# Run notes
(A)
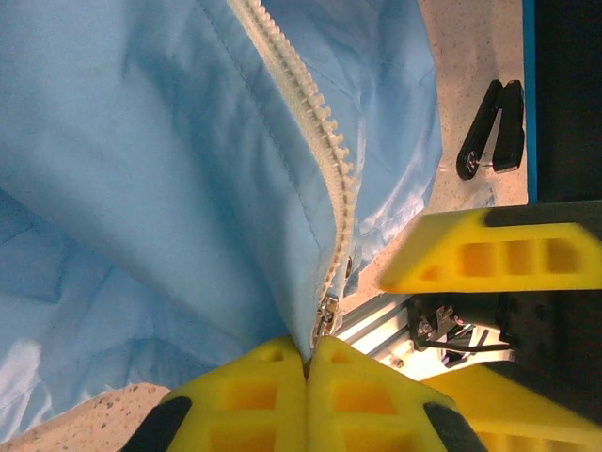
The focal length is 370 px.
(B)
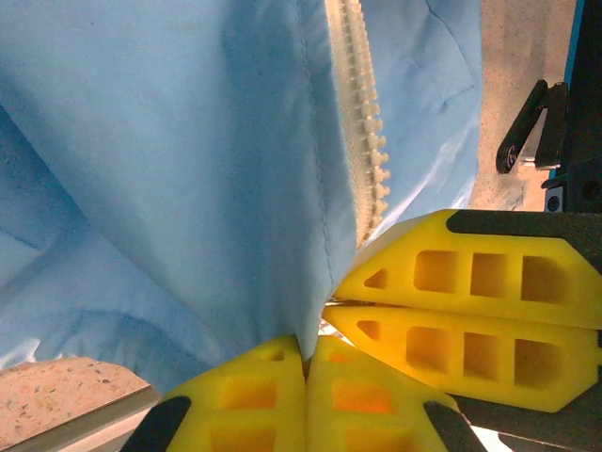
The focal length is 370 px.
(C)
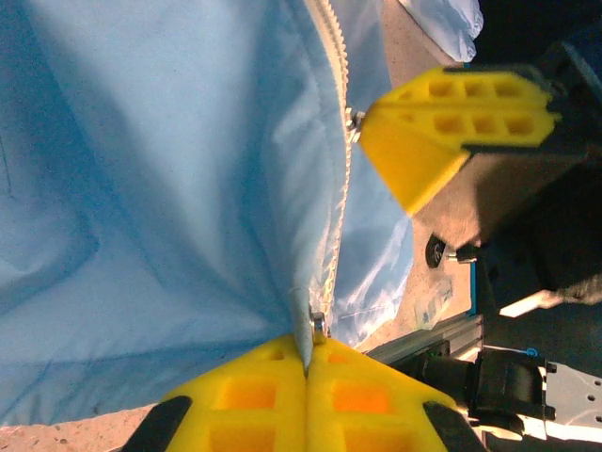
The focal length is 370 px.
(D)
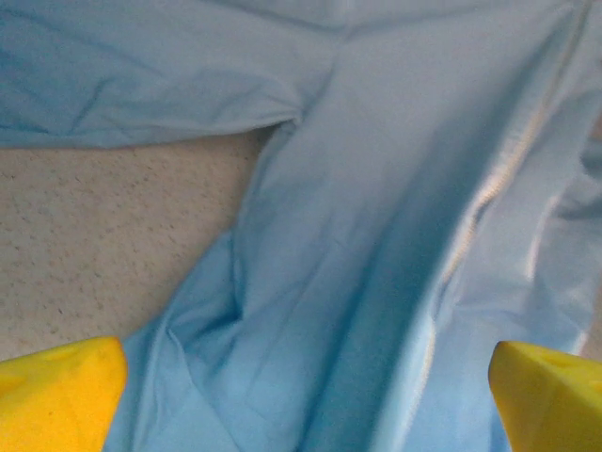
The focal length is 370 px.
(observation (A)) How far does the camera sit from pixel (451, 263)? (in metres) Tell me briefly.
0.113 m.
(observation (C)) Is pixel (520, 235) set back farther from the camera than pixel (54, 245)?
No
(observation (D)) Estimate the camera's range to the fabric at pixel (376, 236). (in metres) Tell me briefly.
0.335 m from the camera.
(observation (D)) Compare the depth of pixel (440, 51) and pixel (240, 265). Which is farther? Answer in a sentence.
Pixel (440, 51) is deeper.
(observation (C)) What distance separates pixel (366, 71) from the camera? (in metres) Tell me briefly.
Around 0.382 m.
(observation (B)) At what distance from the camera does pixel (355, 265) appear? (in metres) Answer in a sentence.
Pixel (355, 265) sits about 0.098 m away.
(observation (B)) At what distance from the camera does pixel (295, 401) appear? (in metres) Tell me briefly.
Approximately 0.063 m.
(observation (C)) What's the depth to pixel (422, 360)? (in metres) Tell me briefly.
0.487 m, roughly.
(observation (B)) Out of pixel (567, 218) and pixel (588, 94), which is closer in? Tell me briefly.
Pixel (567, 218), I think.
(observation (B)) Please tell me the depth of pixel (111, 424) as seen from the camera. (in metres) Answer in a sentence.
It's roughly 0.200 m from the lens.
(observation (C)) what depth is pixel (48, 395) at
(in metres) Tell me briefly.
Close to 0.168 m.
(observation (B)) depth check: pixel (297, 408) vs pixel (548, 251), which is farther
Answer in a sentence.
Pixel (548, 251), it's more distant.
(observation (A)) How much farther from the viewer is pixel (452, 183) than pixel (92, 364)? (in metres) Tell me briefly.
About 0.257 m.
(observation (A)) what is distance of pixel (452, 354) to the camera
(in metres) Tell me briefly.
Somewhere near 0.497 m.
